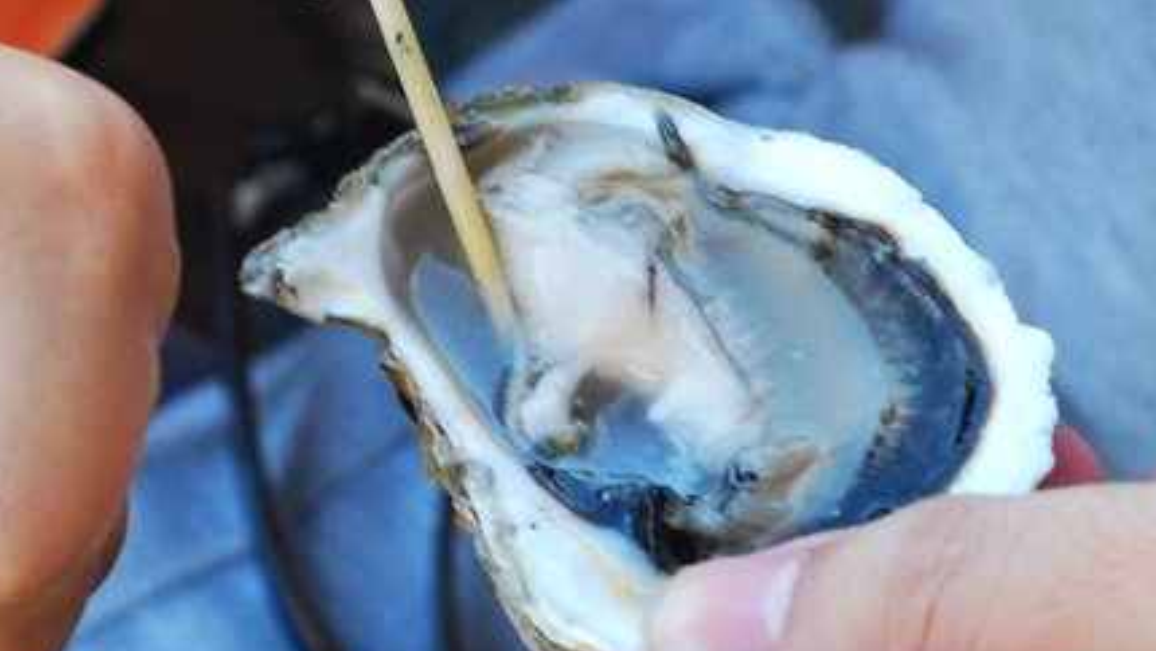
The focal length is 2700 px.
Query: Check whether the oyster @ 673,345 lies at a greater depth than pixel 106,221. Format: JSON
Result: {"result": true}
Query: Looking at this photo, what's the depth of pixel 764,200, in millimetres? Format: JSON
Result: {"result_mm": 278}
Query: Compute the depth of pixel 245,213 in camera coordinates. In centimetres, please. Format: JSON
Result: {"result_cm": 41.0}
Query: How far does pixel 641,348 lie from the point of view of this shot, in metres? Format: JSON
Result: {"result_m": 0.274}
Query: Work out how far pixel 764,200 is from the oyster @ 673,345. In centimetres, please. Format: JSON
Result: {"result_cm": 1.9}
